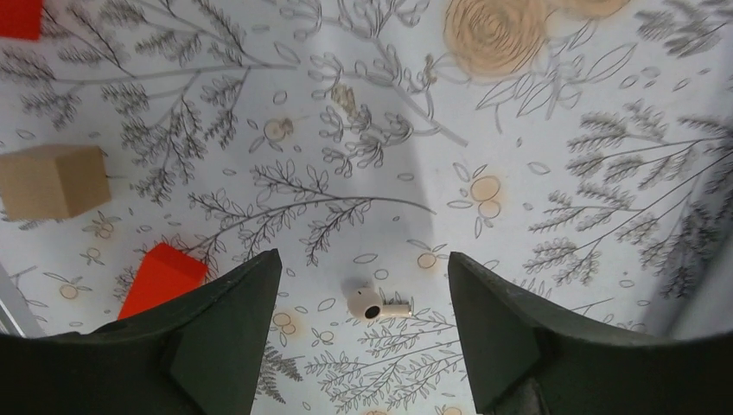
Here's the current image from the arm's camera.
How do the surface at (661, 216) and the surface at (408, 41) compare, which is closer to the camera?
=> The surface at (408, 41).
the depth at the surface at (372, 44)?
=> 144 millimetres.
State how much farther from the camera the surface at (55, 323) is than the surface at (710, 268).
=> 25 millimetres.
